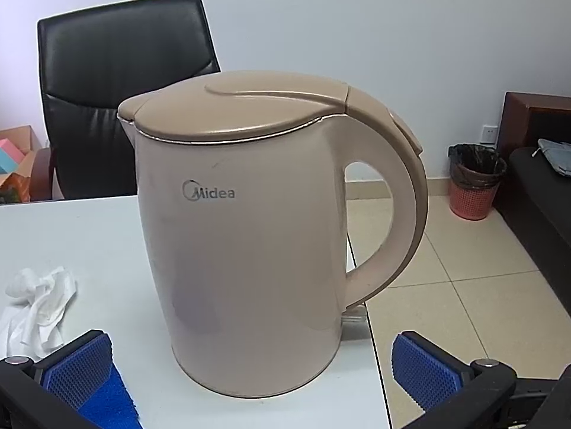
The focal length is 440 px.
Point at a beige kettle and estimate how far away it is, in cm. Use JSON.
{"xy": [244, 159], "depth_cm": 23.5}
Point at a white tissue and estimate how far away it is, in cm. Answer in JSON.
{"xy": [30, 320], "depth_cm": 38.8}
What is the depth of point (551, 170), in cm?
138.9
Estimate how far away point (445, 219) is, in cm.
180.6
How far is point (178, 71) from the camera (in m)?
1.13
